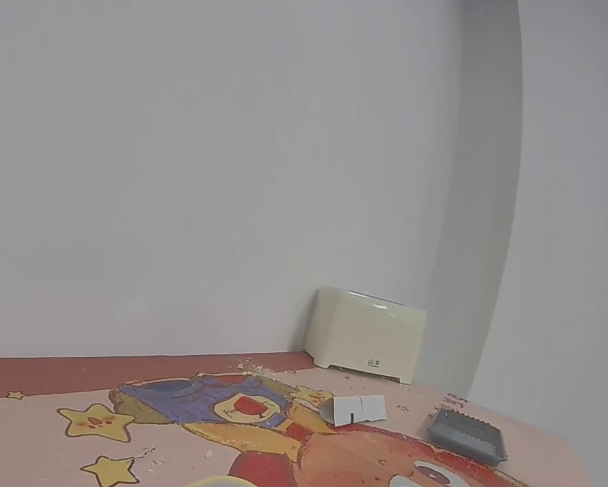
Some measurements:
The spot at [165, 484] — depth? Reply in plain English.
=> Maybe 16.6 cm.
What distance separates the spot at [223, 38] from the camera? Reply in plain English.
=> Maybe 48.9 cm.
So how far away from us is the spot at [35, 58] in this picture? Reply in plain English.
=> About 28.1 cm.
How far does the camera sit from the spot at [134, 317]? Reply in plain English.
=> Its depth is about 39.9 cm.
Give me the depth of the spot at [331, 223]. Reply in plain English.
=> Roughly 77.0 cm from the viewpoint.
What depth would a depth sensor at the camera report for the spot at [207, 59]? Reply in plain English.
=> The depth is 46.9 cm.
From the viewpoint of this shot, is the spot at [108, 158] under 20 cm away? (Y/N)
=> N
